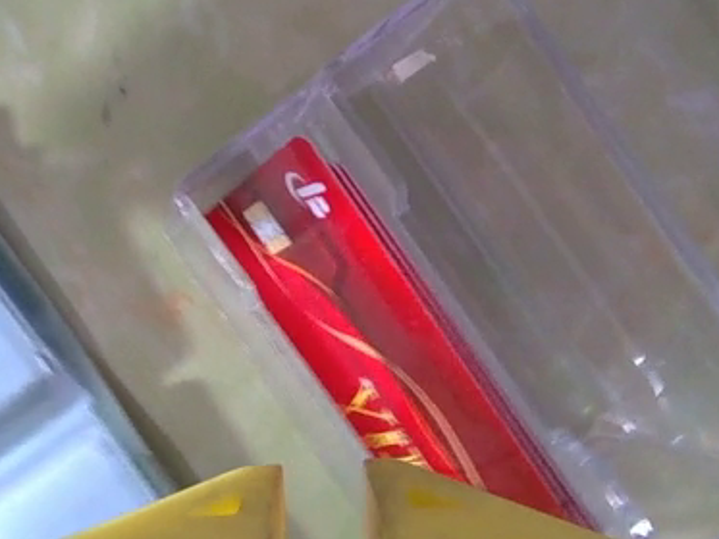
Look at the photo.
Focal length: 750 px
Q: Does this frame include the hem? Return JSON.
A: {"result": false}
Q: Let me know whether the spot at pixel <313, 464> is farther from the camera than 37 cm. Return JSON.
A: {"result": false}
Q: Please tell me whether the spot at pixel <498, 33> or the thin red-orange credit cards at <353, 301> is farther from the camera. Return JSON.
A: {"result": "spot at pixel <498, 33>"}
